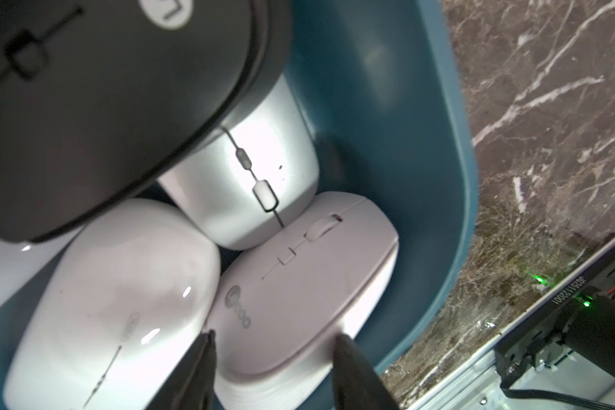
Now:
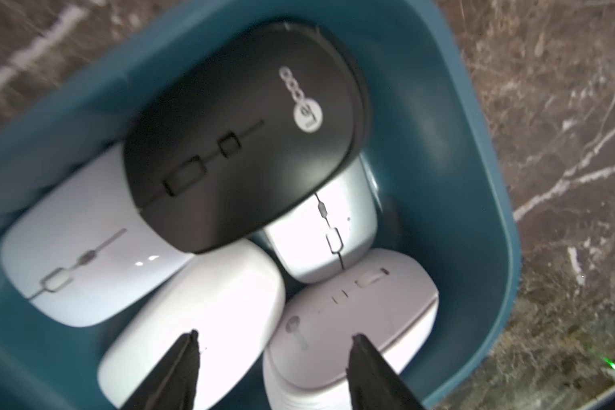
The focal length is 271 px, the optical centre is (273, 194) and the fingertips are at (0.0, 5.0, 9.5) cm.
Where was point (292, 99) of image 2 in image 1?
out of view
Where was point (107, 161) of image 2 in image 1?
out of view
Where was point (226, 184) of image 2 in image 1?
[48, 124]
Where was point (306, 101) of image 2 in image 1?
out of view
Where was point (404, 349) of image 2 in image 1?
[362, 307]
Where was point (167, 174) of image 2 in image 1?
out of view
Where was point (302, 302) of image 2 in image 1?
[241, 269]
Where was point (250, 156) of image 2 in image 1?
[71, 73]
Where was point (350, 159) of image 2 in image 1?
[258, 74]
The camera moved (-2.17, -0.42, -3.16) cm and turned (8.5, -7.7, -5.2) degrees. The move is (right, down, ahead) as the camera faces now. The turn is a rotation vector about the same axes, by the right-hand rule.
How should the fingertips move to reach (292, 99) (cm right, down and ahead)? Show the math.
In image 1: out of view, so can't triangulate
Estimated depth ≈ 8.8 cm
Right of the camera ≈ 0.6 cm
Down from the camera ≈ -2.9 cm
From the fingertips = (right, down, depth) - fingertips = (0.6, -2.9, 8.8) - (0.0, 5.0, 9.5) = (0.6, -7.9, -0.7) cm
Between the fingers? no
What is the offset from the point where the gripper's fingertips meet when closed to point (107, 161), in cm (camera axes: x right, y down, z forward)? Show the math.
In image 1: out of view, so can't triangulate
Estimated depth ≈ 11.3 cm
Right of the camera = (x - centre x) · depth / focal length = (107 - 273) · 11.3 / 271 = -6.9 cm
Down from the camera = (y - centre y) · depth / focal length = (161 - 194) · 11.3 / 271 = -1.4 cm
From the fingertips = (right, down, depth) - fingertips = (-6.9, -1.4, 11.3) - (0.0, 5.0, 9.5) = (-6.9, -6.4, 1.8) cm
Between the fingers? no
